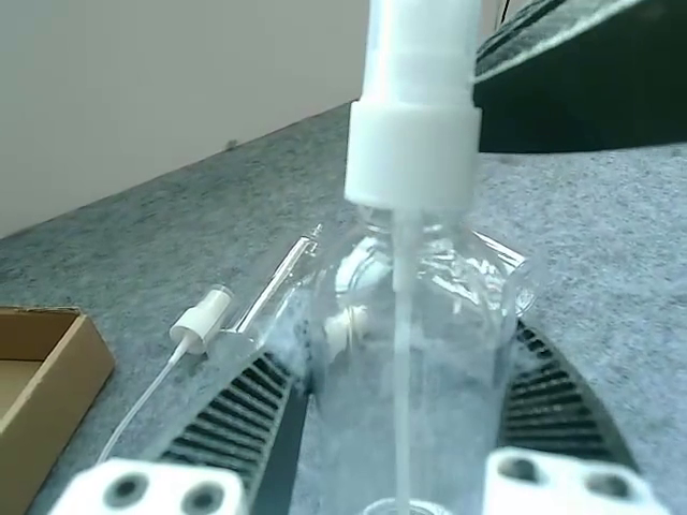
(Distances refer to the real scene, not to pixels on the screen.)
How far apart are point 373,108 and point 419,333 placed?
0.135 ft

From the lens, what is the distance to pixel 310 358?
104 millimetres

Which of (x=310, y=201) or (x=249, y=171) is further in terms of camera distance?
(x=249, y=171)

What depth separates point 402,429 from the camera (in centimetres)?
9.2

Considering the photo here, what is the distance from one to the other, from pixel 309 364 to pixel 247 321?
0.196m

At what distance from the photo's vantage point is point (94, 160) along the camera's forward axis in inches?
16.63

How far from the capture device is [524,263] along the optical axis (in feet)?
0.995

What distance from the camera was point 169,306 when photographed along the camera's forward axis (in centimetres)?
31.3

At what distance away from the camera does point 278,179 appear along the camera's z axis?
42.5cm

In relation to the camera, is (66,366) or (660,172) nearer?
(66,366)

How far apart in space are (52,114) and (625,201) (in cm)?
44.0

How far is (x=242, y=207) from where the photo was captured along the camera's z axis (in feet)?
1.302

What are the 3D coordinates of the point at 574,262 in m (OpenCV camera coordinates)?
(0.142, 0.003, 0.299)

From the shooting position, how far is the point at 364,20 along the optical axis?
1.688ft

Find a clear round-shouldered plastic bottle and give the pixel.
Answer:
(403, 323)

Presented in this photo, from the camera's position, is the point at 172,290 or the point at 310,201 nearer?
the point at 172,290

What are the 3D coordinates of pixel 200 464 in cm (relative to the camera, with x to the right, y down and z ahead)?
(-2.3, 3.4, 8.0)

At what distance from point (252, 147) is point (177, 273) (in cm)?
18.6
